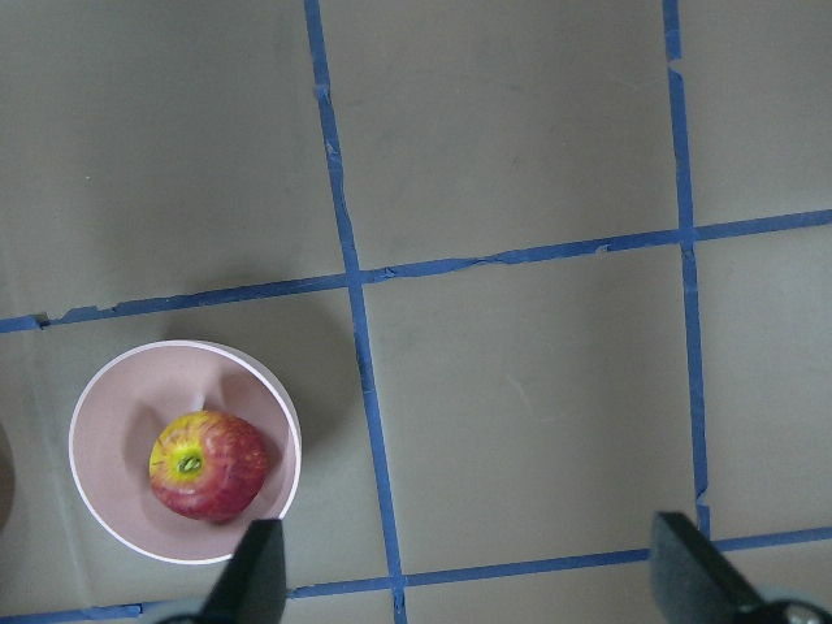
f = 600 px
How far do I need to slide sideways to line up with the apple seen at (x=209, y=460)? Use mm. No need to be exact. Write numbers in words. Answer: left: one hundred forty-eight millimetres
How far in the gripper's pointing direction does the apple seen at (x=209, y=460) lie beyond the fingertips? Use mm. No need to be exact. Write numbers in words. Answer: two hundred twenty-five millimetres
